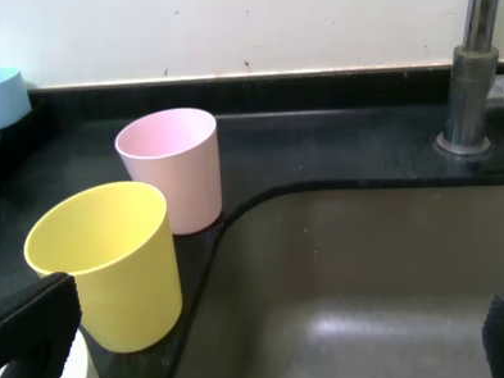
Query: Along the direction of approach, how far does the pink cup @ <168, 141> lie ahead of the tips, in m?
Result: about 0.217 m
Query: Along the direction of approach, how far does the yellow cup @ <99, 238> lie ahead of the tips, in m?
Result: about 0.116 m
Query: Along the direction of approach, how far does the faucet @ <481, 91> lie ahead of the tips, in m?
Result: about 0.273 m
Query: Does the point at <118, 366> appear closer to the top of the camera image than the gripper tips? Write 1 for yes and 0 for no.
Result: 0
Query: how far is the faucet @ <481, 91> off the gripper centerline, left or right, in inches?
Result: 6.0 in to the right
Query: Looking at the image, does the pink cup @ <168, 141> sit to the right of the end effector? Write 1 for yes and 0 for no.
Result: 0
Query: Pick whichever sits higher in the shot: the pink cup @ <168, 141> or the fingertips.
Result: the pink cup @ <168, 141>
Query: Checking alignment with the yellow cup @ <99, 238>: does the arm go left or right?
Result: left
